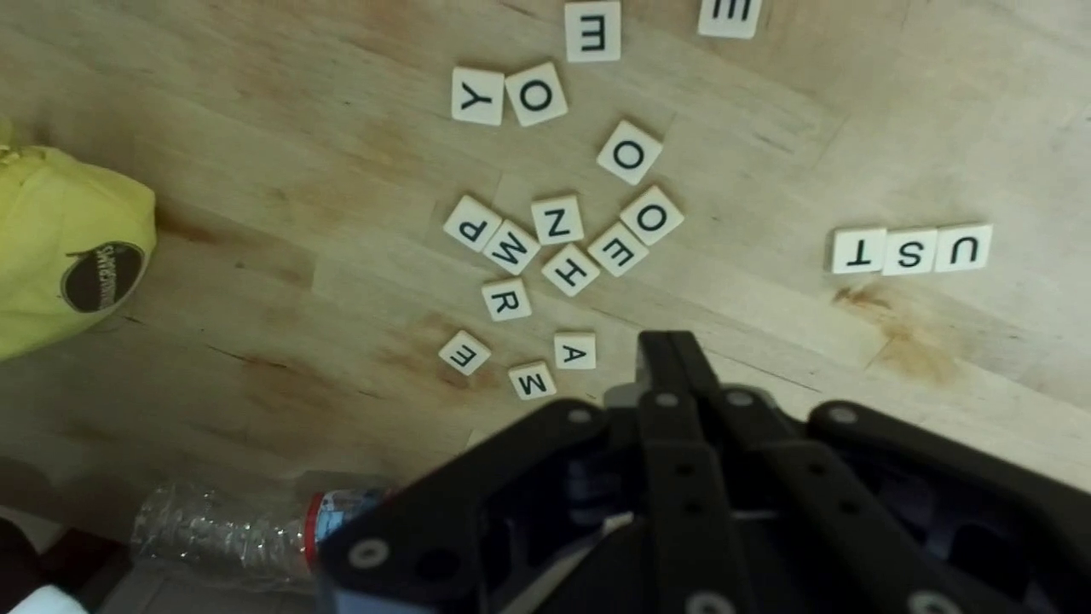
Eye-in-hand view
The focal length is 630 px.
1. The camera defines the axes x right, y down, z forward. What's the position of the letters relative to it in mm?
(9, -17, 264)
2. How many mm is the pouch from the camera along each axis? The axes are x right, y down, z forward; give signed x, y, z.
(-179, -25, 235)
